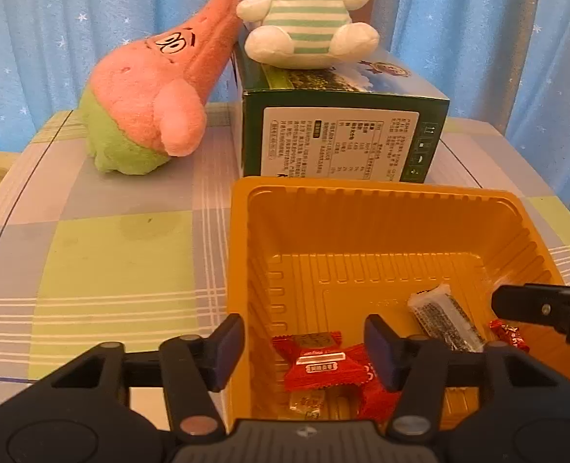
> How much more depth does pixel (461, 212) have than pixel (18, 383)?
97 mm
> Pixel (433, 369) or pixel (119, 329), which one's closer?
Pixel (433, 369)
> What's the depth of pixel (382, 308) in this frame?
290 mm
